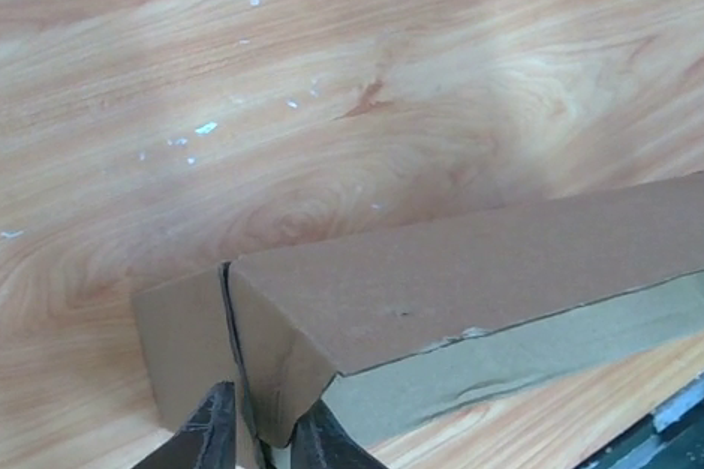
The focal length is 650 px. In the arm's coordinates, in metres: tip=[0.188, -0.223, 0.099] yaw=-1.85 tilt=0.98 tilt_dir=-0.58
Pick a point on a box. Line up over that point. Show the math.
Box: at (403, 322)
Spot straight below the gripper: (261, 398)
Offset right in the image: about 0.022 m
Offset up in the image: about 0.018 m
Image right, in the arm's axes = (cos(yaw), sin(yaw)) = (cos(-1.85), sin(-1.85)) = (-0.276, -0.961)
Image up, in the arm's axes = (-sin(yaw), cos(yaw)) = (0.961, -0.276)
Move = offset right * image right + offset up * image up = 0.022 * (-0.276, -0.961) + 0.018 * (0.961, -0.276) = (0.011, -0.026) m
New position = tip + move = (0.188, -0.223) + (0.011, -0.026) = (0.199, -0.249) m
Length of the move = sqrt(0.011^2 + (-0.026)^2) = 0.028 m
Lined up already (within 0.02 m)? 0.028 >= 0.02, so no
